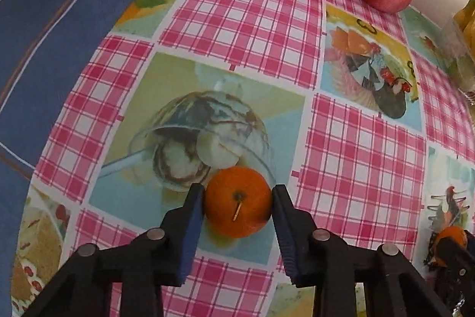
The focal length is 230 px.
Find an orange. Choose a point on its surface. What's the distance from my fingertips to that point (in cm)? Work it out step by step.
Where the fingertips would meet: at (234, 189), depth ≈ 13.1 cm
Orange: at (238, 196), depth ≈ 10.9 cm
Ahead = object depth - fingertip depth = 10.9 - 13.1 = -2.2 cm
Right of the fingertips ≈ 0.2 cm
Down from the fingertips ≈ -0.2 cm
Total distance = √(ahead² + right² + down²) = √((-2.2)² + 0.2² + (-0.2)²) = 2.2 cm
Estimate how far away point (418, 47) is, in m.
0.223
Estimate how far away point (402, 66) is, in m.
0.195
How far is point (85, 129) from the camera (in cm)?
13.5
